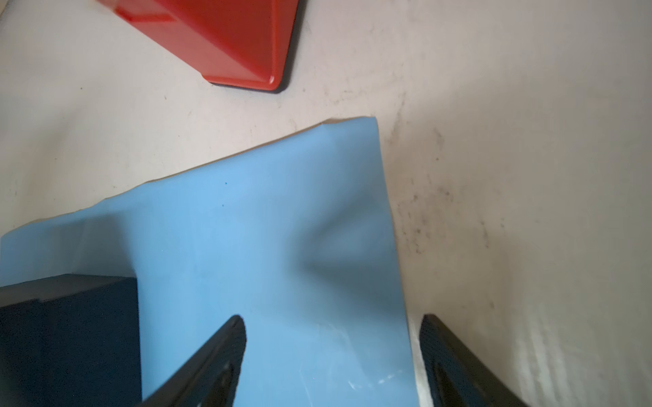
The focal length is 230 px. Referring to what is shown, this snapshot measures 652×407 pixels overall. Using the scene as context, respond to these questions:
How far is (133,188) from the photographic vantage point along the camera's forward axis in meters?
0.19

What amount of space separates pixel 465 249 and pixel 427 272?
1.8cm

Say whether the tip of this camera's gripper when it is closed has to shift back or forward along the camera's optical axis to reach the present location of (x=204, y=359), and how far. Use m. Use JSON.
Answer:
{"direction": "back", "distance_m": 0.028}

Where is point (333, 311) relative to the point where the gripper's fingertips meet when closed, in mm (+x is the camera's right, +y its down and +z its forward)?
(1, 3, 21)

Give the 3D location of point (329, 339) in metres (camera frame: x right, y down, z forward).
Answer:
(-0.002, 0.067, 0.115)

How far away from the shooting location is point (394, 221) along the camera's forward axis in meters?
0.10

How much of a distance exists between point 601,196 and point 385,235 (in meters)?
0.07

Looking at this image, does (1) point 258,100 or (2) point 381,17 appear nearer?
(2) point 381,17

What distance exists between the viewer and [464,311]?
92 millimetres

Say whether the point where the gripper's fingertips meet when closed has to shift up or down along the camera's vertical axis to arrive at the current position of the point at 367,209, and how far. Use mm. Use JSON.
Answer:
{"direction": "up", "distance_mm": 46}

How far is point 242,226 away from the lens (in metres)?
0.14

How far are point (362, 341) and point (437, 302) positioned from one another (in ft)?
0.13

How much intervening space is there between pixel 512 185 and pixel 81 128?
356 millimetres

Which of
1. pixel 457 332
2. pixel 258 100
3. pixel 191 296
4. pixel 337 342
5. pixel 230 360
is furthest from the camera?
pixel 191 296

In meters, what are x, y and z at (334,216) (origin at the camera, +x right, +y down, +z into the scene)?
(0.001, 0.009, 0.115)

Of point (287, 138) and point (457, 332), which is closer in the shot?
point (457, 332)

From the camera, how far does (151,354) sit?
6.81 inches

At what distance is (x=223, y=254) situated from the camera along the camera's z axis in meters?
0.14

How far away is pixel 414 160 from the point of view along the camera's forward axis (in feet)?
0.33

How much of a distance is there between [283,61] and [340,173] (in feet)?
0.20

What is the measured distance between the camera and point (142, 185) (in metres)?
0.18

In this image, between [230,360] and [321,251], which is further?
[321,251]

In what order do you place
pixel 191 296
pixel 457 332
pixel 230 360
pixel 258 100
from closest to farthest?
pixel 230 360 < pixel 457 332 < pixel 258 100 < pixel 191 296

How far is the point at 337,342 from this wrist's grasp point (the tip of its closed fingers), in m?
0.03

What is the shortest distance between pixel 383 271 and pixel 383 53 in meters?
0.10

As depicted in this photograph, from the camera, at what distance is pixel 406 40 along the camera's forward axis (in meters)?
0.10

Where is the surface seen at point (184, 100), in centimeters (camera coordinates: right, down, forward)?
(-10.7, -6.6, 16.3)
